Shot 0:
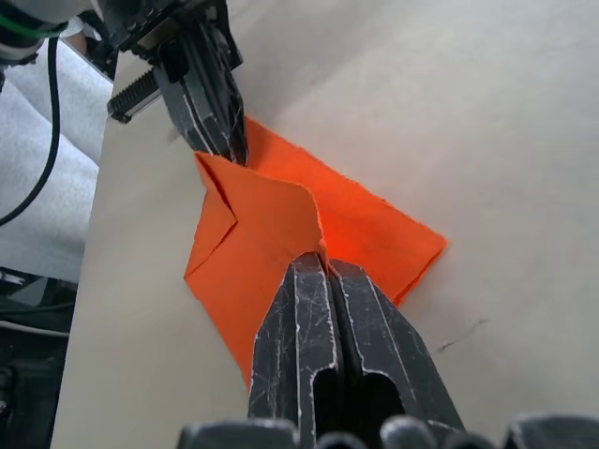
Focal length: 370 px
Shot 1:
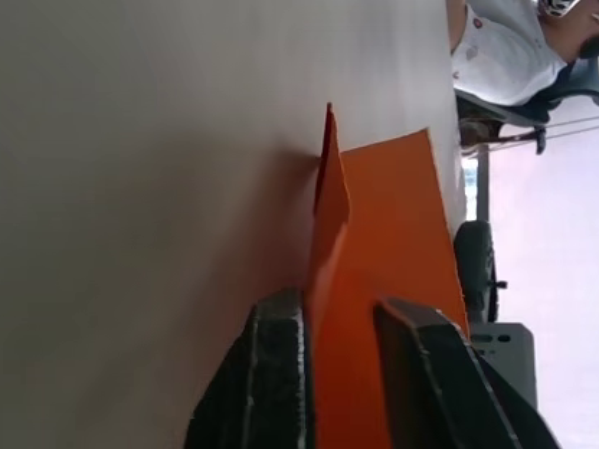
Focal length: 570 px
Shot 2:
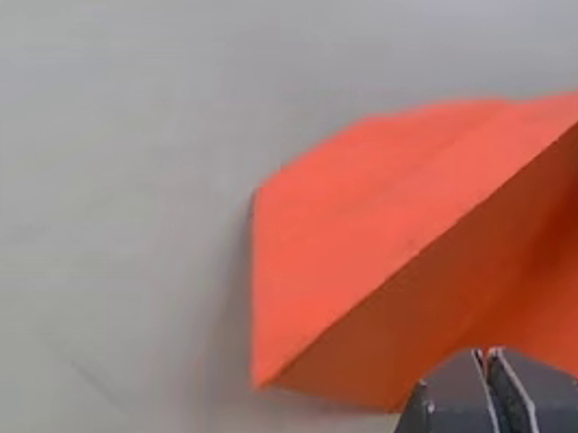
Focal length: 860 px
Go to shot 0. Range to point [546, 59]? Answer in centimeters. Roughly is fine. 10
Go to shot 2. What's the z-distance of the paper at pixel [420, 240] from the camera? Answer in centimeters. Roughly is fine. 18
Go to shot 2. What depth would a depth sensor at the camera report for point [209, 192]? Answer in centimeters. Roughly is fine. 24
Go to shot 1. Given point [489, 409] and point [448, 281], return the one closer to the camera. point [489, 409]
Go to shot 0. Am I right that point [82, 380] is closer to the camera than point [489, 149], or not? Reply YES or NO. NO
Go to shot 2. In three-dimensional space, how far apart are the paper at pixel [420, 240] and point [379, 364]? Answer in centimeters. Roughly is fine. 3
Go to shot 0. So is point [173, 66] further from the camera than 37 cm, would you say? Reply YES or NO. NO
